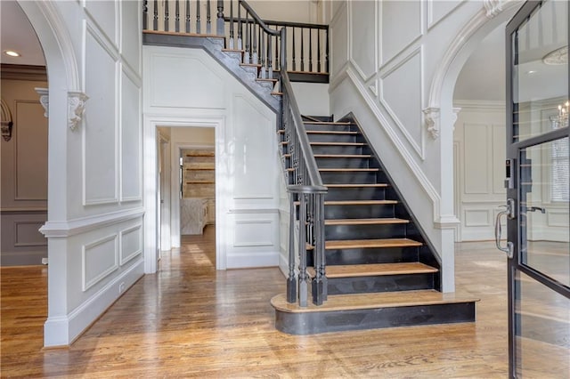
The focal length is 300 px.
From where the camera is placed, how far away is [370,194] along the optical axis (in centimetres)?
359

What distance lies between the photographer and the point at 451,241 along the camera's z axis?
2.75 metres

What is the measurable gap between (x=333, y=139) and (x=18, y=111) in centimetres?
450

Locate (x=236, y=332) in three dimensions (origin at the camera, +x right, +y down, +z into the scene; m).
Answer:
(-0.38, 1.11, 2.37)

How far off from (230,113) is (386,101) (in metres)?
2.09

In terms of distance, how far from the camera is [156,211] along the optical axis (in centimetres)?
423

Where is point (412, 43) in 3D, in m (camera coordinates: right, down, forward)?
(1.29, -1.48, 3.08)

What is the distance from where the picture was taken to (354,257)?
2961 mm

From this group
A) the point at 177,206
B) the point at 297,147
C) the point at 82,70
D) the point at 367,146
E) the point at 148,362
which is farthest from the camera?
the point at 177,206

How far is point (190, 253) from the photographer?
5320 millimetres

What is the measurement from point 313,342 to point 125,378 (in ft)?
4.02

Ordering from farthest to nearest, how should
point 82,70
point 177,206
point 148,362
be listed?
point 177,206, point 82,70, point 148,362

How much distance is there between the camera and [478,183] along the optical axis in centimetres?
629

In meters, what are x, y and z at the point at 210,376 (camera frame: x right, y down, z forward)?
(-0.44, 1.11, 1.81)

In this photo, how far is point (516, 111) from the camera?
5.35 ft

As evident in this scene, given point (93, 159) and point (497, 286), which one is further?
point (497, 286)

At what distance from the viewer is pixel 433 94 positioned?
2723 mm

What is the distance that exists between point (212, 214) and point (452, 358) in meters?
8.62

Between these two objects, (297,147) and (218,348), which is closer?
(218,348)

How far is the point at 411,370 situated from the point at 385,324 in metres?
0.55

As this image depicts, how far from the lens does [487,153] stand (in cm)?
632

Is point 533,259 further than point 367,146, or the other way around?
point 367,146

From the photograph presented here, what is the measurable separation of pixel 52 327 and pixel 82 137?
1.40m
